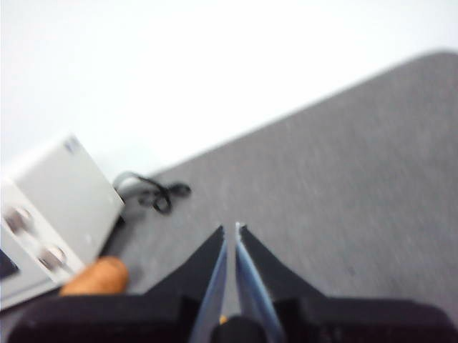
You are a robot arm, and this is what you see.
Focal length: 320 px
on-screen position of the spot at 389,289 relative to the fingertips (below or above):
Below.
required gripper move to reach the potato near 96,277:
Left: 185 mm, then down: 221 mm, then forward: 241 mm.
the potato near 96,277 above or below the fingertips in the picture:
Below.
